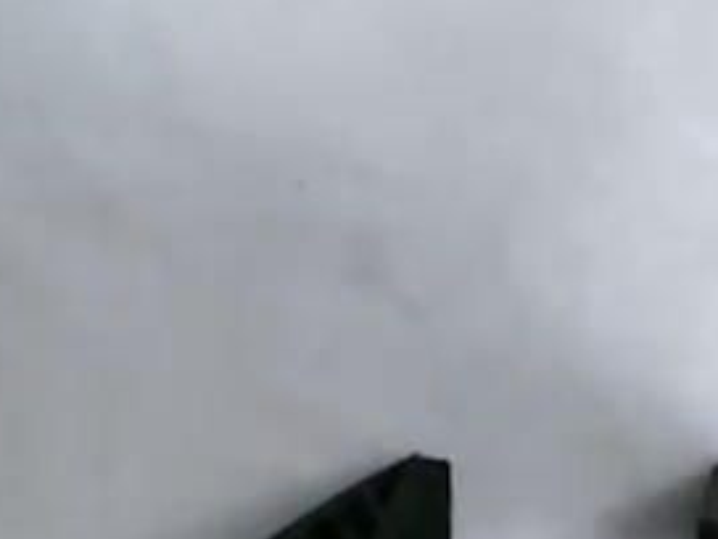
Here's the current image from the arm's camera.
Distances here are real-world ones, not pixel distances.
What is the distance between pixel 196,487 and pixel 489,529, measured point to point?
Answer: ~32 mm
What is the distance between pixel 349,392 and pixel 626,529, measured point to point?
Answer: ~33 mm
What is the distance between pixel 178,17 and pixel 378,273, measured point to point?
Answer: ~32 mm
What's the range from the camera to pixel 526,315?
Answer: ~122 mm
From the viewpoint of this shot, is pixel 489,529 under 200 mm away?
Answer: Yes
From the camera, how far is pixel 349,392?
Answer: ~126 mm
